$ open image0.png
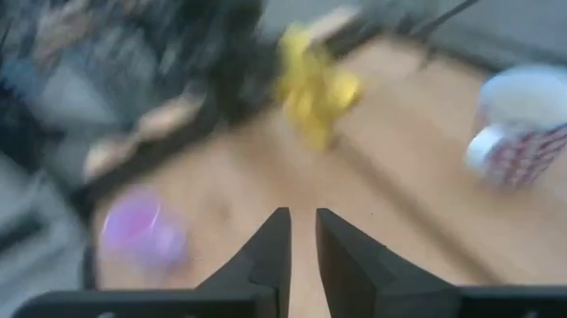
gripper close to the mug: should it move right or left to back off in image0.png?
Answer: left
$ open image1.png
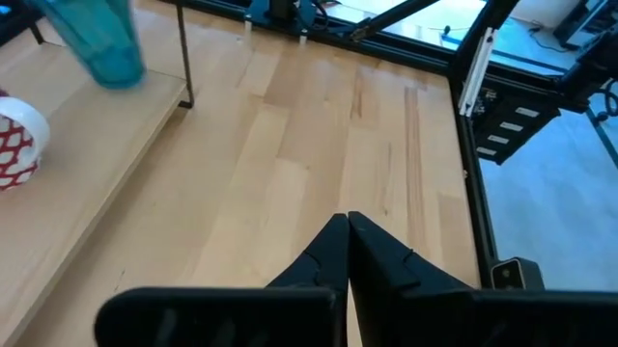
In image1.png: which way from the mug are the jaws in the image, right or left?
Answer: right
